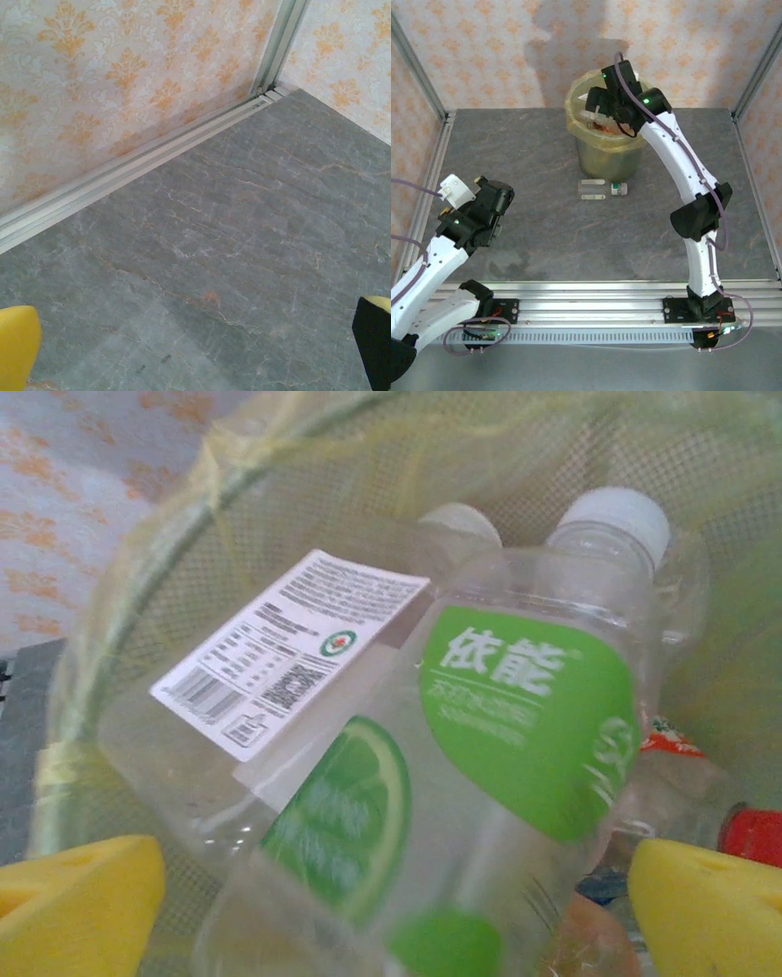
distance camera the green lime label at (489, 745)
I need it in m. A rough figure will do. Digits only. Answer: 0.10
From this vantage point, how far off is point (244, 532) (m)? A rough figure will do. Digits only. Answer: 0.18
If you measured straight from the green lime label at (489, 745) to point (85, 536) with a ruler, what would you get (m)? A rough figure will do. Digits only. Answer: 0.48
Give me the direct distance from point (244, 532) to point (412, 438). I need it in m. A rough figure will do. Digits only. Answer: 0.07
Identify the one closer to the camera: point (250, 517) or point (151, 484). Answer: point (250, 517)
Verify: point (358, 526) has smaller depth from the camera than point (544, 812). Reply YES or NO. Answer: NO
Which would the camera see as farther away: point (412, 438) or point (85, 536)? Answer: point (85, 536)
